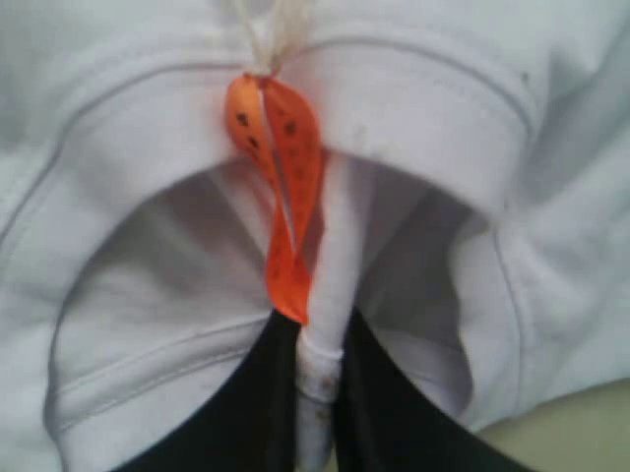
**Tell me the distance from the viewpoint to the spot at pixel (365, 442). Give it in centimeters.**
About 6.5 centimeters

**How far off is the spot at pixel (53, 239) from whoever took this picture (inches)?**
About 4.2 inches

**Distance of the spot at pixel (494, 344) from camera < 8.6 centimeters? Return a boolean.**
False

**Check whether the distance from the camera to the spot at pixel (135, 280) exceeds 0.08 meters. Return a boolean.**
True

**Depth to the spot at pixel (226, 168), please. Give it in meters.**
About 0.106 meters

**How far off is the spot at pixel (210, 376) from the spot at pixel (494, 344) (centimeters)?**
About 7.3 centimeters

